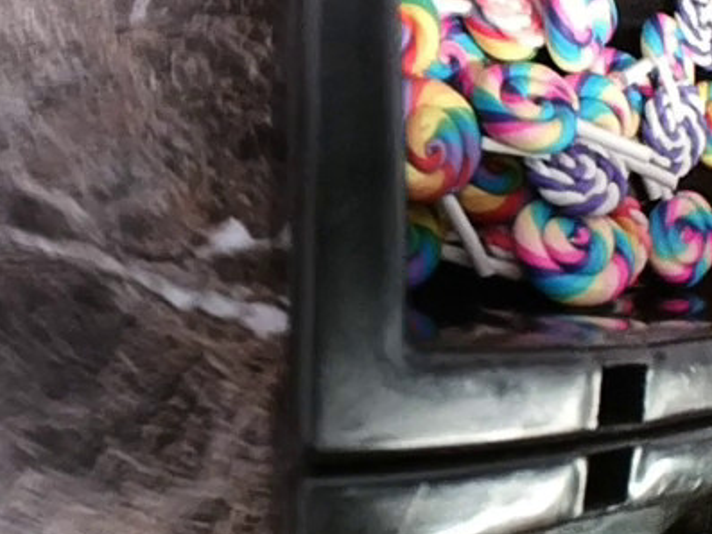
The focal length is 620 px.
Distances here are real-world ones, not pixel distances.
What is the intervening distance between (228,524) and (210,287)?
5.3 cm

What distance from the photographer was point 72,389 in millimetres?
118

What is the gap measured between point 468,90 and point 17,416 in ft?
0.387

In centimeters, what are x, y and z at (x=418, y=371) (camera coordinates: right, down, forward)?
(0.6, 0.9, 5.3)

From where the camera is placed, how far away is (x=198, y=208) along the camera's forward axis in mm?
125

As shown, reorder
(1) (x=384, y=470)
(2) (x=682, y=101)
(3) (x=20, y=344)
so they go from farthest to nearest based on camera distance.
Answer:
(2) (x=682, y=101) → (3) (x=20, y=344) → (1) (x=384, y=470)

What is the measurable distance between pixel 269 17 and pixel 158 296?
66 millimetres

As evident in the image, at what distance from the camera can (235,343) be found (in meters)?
0.127

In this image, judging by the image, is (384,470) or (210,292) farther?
(210,292)

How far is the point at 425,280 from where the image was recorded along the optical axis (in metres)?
0.128

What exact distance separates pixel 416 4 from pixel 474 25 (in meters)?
0.016

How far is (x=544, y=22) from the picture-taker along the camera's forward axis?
5.08 inches

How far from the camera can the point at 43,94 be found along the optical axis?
115 millimetres

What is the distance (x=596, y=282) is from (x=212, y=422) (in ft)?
0.289

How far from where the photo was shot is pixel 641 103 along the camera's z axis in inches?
5.60

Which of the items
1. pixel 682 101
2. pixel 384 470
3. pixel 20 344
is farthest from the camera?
pixel 682 101

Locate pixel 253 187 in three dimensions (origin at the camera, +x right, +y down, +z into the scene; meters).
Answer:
(-0.021, -0.017, 0.128)

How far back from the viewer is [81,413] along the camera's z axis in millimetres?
118

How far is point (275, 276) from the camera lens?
130mm

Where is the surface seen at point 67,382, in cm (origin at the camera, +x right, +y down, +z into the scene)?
(-6.0, 2.4, 11.7)

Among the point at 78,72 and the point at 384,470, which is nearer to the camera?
the point at 384,470

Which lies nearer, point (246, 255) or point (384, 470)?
point (384, 470)

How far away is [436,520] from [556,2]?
4.57 inches
